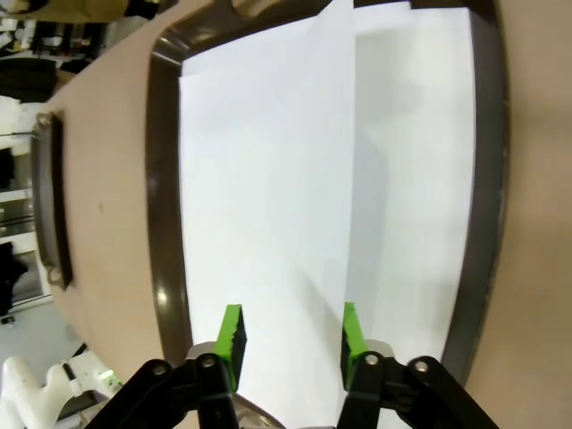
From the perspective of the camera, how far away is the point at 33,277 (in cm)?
341.2

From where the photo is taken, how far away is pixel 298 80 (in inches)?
8.05

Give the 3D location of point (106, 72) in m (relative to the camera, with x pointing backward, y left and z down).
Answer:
(-0.381, 0.266, -0.222)

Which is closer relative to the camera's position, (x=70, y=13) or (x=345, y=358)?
(x=345, y=358)

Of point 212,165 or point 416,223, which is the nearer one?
point 416,223

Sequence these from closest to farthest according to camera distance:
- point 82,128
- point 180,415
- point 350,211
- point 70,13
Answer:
point 180,415 < point 350,211 < point 82,128 < point 70,13

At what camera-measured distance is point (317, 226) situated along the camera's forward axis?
0.213m

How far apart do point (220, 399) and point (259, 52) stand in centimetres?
22.7

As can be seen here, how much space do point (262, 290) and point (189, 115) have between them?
0.169 meters

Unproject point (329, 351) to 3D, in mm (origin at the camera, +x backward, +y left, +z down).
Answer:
(-220, -29, 92)

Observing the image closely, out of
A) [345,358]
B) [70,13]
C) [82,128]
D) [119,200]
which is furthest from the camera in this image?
[70,13]

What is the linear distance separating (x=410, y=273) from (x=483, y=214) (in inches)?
2.23

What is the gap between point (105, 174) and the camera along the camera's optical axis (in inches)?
16.06

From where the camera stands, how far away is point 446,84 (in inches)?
5.92

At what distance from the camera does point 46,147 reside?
622 millimetres

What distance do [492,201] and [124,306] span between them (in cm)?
47.8

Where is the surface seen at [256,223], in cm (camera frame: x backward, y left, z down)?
(-24.4, 2.4, -0.1)

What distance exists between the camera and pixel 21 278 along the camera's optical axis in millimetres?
3258

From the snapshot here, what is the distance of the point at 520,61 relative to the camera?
0.124 m

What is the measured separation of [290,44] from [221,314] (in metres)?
0.235

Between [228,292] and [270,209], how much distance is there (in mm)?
91

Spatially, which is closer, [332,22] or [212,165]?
[332,22]

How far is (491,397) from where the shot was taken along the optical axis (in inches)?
6.15
